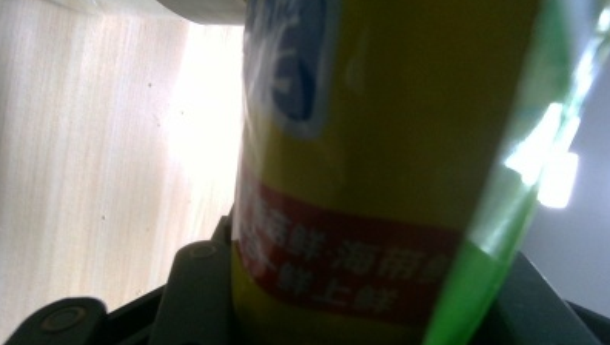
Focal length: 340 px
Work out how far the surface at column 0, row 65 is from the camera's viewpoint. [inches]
The surface at column 0, row 65 sits about 5 inches away.
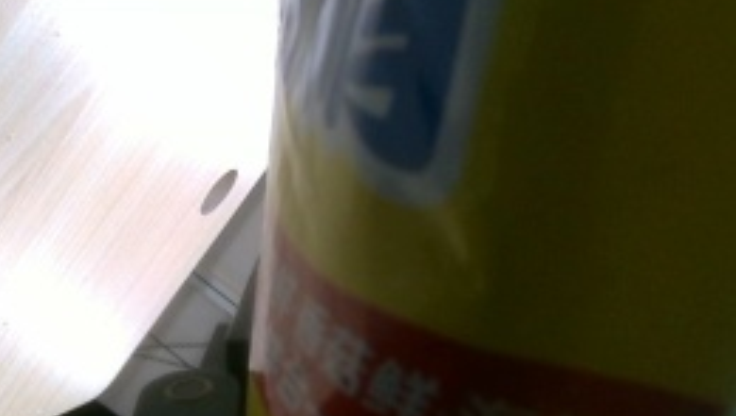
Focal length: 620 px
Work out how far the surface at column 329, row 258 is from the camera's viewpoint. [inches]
The surface at column 329, row 258 sits about 2 inches away.
